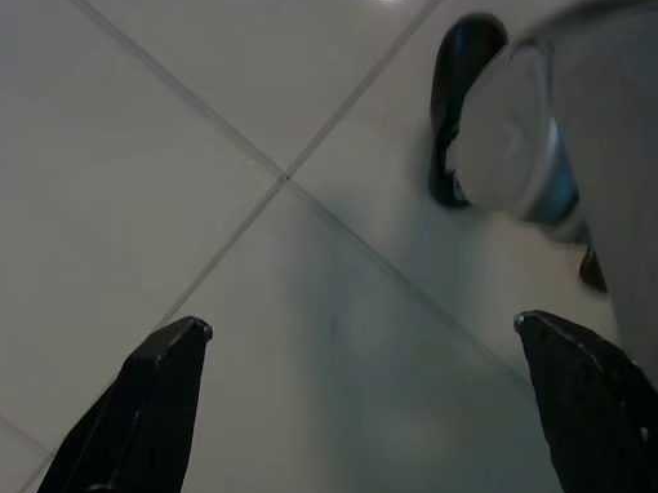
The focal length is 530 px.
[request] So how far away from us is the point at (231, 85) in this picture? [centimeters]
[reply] I'd say 60.9 centimeters.
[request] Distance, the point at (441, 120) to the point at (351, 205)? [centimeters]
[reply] Roughly 14.8 centimeters.
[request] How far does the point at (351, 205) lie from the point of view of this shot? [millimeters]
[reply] It's about 629 millimeters away.
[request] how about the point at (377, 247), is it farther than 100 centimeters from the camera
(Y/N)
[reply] N.
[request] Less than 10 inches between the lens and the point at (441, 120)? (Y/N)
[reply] N.
